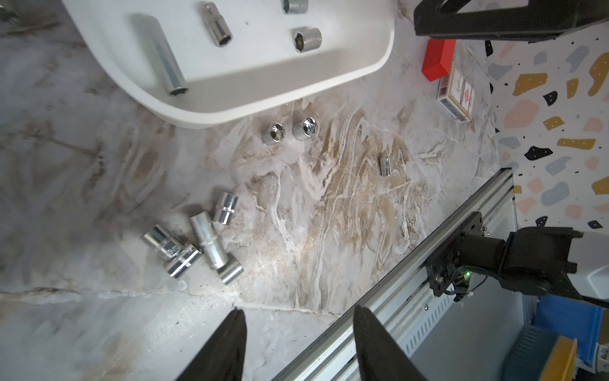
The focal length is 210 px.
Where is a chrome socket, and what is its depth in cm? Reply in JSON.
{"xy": [153, 38], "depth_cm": 15.4}
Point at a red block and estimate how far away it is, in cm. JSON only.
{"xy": [441, 48], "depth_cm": 32.9}
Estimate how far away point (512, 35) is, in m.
0.121
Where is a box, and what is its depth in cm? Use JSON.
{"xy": [455, 89], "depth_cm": 36.3}
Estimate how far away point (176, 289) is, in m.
0.181
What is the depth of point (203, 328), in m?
0.193
